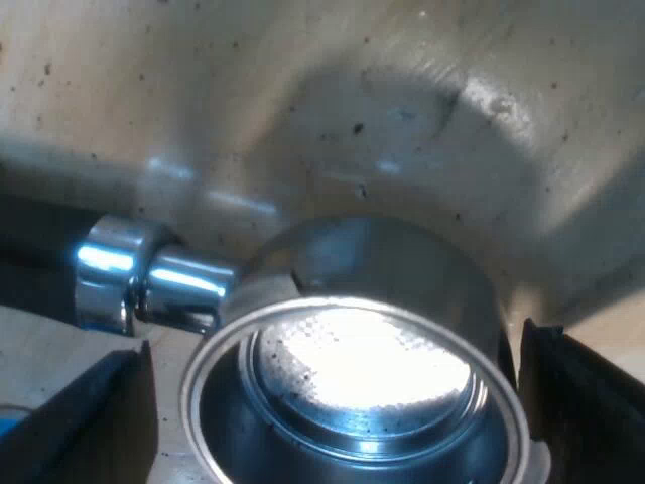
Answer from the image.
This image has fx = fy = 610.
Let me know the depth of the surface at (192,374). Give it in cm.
10.0 centimeters
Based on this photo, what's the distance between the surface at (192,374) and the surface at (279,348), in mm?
23 millimeters
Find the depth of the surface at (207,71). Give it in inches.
4.3 inches
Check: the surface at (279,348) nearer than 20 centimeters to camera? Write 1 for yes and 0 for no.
1
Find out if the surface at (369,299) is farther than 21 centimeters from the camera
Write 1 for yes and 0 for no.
0
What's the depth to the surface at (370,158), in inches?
4.4 inches
